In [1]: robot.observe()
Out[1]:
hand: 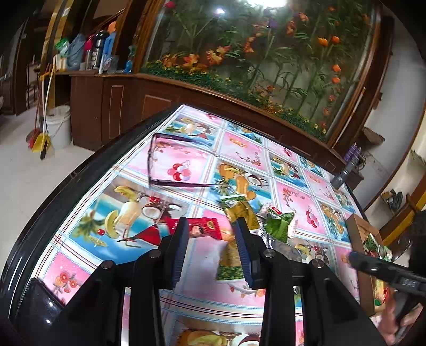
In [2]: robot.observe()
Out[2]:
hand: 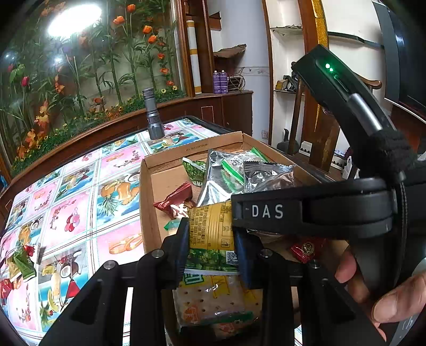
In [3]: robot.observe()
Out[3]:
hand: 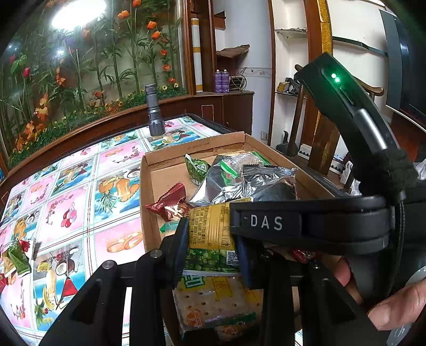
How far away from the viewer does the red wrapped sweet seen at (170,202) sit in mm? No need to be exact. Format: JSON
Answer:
{"value_mm": 165}
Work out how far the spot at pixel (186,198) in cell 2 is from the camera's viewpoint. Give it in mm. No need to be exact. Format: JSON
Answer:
{"value_mm": 174}
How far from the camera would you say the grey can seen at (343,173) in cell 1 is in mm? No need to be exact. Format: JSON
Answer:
{"value_mm": 467}
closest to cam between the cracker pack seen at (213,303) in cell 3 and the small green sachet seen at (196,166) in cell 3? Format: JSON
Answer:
{"value": "cracker pack"}
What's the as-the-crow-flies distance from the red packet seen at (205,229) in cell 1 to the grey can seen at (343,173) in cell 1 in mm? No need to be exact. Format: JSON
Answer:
{"value_mm": 578}
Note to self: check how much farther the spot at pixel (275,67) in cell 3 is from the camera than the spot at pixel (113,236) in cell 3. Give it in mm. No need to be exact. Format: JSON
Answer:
{"value_mm": 745}
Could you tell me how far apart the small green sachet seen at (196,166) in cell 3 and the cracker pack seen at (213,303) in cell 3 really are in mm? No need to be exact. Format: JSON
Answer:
{"value_mm": 164}
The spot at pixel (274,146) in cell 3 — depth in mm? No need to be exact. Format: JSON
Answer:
{"value_mm": 1328}
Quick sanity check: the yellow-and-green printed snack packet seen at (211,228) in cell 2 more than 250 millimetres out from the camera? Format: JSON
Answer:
{"value": false}
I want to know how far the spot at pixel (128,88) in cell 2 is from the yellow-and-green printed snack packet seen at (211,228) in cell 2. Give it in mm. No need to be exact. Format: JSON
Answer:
{"value_mm": 1349}
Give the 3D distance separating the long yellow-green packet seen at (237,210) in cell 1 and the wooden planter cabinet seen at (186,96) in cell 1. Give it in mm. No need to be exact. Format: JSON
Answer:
{"value_mm": 1097}
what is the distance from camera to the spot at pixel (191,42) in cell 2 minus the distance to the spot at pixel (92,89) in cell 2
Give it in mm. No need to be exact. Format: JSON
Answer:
{"value_mm": 272}
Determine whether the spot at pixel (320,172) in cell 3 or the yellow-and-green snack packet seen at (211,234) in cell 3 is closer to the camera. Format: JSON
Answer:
{"value": "yellow-and-green snack packet seen at (211,234) in cell 3"}
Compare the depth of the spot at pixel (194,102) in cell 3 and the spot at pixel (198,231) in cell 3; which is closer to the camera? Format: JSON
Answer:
{"value": "spot at pixel (198,231) in cell 3"}
